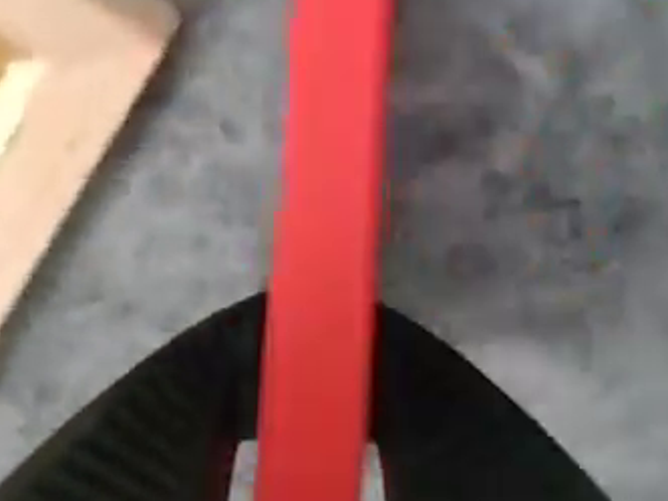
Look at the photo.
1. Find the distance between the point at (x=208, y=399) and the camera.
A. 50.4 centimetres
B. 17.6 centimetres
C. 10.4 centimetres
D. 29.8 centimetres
C.
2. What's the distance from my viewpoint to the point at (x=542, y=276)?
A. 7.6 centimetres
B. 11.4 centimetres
B.
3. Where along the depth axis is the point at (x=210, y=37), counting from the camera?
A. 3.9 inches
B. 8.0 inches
A.
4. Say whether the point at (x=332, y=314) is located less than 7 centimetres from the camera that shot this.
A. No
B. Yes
A.
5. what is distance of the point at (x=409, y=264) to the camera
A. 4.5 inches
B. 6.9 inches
A.
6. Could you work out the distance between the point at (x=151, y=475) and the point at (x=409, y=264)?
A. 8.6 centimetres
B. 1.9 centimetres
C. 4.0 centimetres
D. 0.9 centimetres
C.
